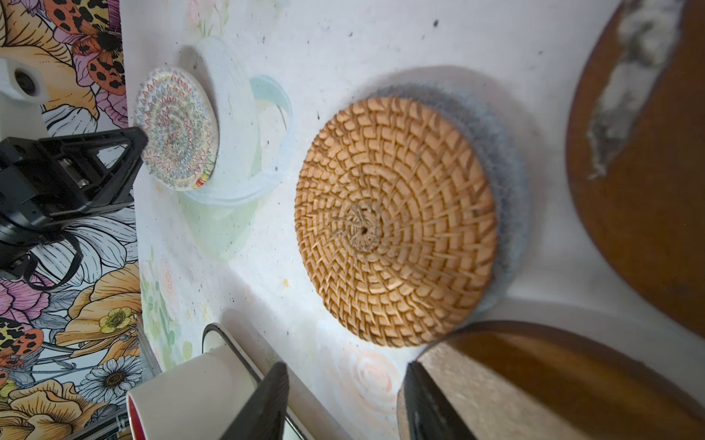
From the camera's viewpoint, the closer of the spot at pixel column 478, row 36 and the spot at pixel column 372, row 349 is the spot at pixel column 478, row 36.
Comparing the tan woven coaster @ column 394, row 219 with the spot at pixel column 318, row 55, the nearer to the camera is the tan woven coaster @ column 394, row 219.
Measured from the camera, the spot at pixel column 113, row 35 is 16.6 inches away.
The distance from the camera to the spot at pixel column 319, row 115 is 5.9 inches.
